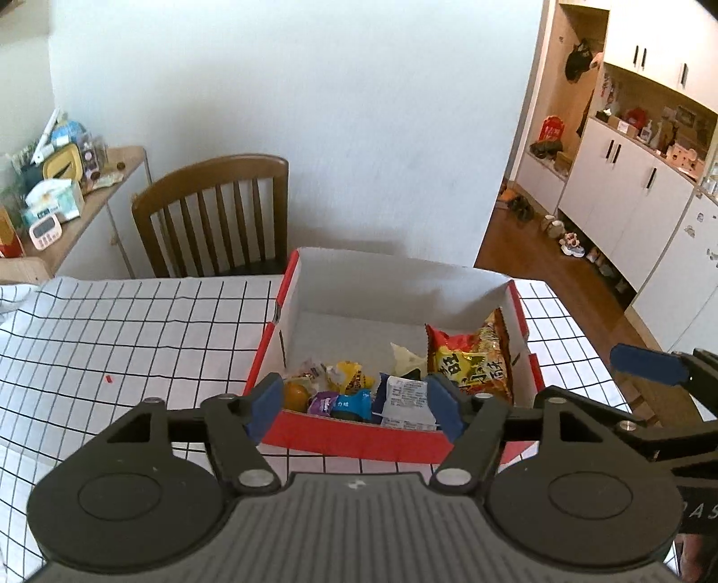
- the yellow packet located at (349, 375) / the red-and-white open cardboard box located at (448, 286) distance (millimetres): 169
- depth at the red-and-white open cardboard box located at (448, 286) (millimetres): 415
- far object the white black-gridded tablecloth located at (135, 323) vs the small blue wrapped snack located at (355, 398): white black-gridded tablecloth
- the white printed sachet located at (405, 396) distance from viewpoint (millimetres): 312
- the large red-and-yellow crinkled chip bag located at (470, 364) depth from viewpoint (millimetres): 299
- the surface at (468, 474) depth (from camera) (millimetres): 60
- depth order the small purple packet located at (324, 400) vs the brown wooden slat-back chair located at (214, 215) - farther: brown wooden slat-back chair
